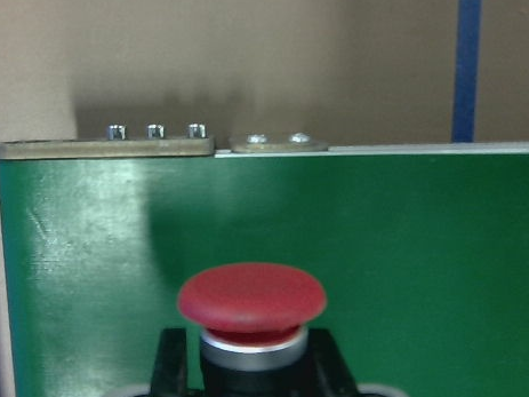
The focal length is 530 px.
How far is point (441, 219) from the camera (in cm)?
18.3
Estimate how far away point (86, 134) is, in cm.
25.3
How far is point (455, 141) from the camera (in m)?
0.25
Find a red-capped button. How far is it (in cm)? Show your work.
Location: (263, 299)
Opposite edges: (182, 313), (324, 289)
Size in pixels = sqrt((324 - 182)^2 + (313 - 289)^2) = 144 px
Actual size: about 4.0 cm
Distance from the camera = focal length * actual size / size in pixels = 530 * 4.0 / 144 = 14.7 cm
